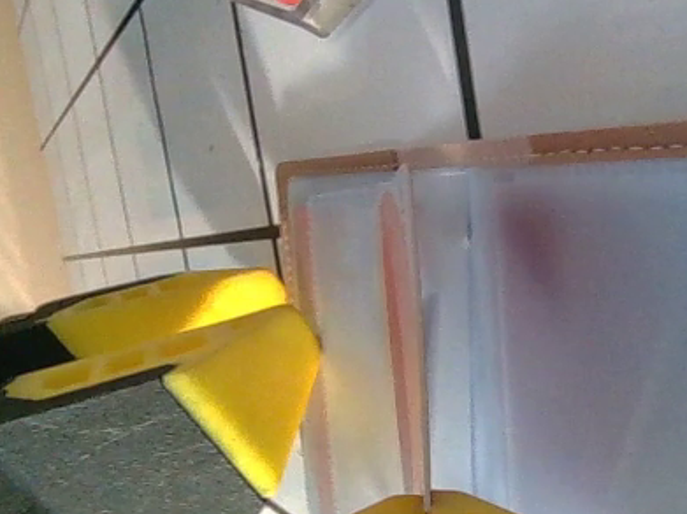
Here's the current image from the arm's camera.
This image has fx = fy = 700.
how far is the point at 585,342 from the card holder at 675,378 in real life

1.5 centimeters.

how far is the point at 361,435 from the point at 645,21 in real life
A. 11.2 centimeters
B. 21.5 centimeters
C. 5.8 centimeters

A

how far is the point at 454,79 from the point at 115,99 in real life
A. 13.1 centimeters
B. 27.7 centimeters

B

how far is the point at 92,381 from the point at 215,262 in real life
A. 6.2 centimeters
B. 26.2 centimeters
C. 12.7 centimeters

C

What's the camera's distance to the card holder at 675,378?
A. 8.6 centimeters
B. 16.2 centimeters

A

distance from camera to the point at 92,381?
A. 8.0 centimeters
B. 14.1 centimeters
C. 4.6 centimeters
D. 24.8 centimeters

B

